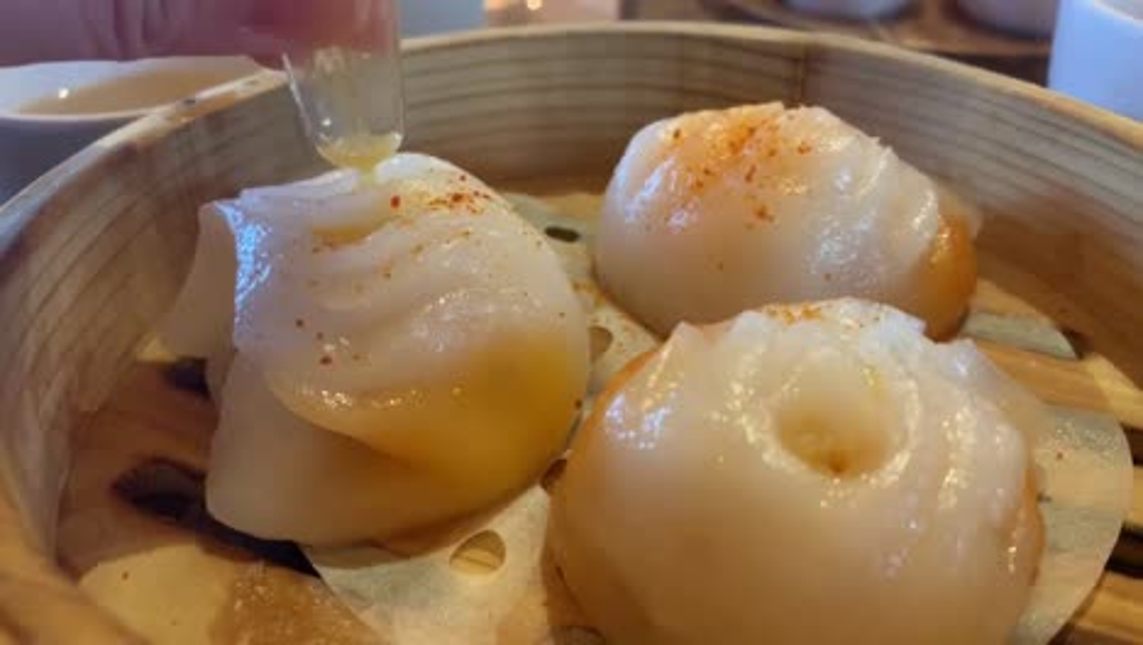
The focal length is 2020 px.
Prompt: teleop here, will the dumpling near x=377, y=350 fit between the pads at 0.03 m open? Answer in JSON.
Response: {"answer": false}

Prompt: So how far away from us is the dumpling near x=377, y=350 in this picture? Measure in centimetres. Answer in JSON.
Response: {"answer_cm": 25.4}

